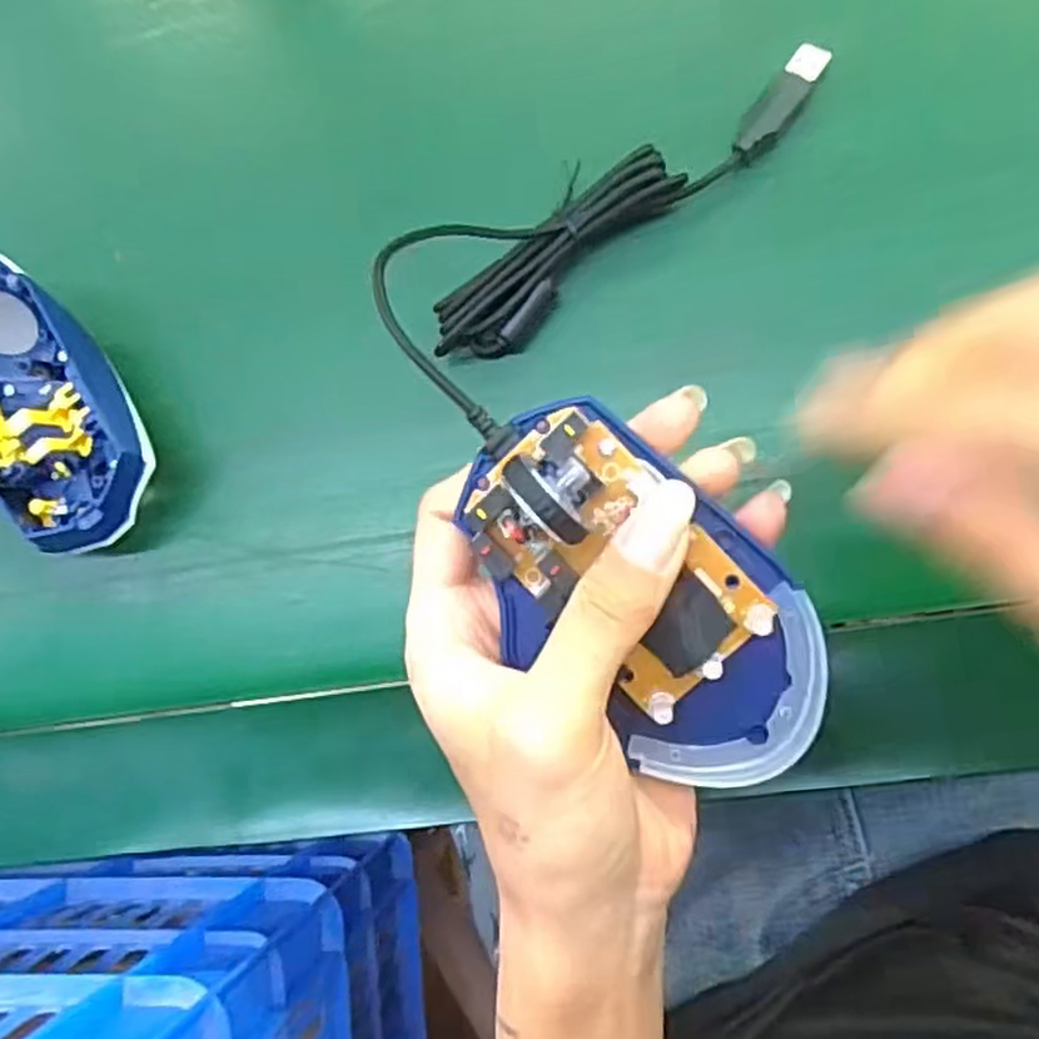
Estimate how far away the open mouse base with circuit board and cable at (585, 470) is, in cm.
25.8
